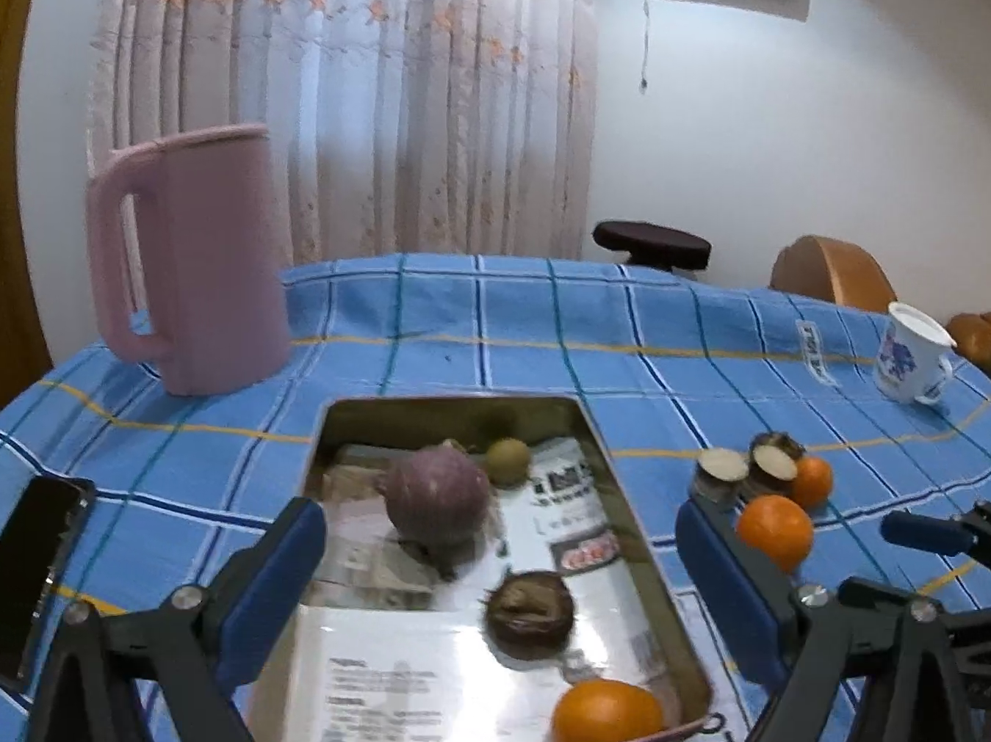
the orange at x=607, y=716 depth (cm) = 11
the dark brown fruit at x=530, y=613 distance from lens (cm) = 16
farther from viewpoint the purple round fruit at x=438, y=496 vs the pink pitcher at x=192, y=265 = pink pitcher
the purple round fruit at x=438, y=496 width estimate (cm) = 5
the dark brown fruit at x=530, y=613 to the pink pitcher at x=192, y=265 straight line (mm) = 323
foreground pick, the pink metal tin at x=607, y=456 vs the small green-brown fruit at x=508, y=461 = pink metal tin
